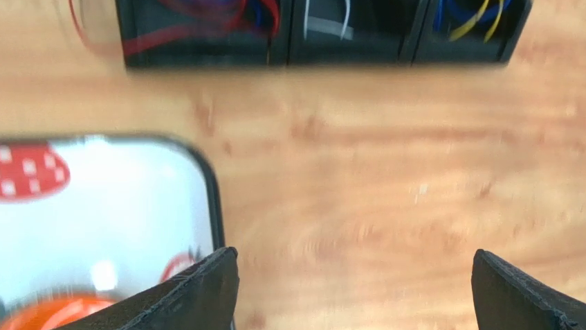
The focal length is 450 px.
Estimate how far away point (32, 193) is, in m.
0.306
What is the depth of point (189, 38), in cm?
32.8
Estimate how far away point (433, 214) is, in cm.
43.8
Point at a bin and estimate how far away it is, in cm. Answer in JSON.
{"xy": [220, 51], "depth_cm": 34.3}
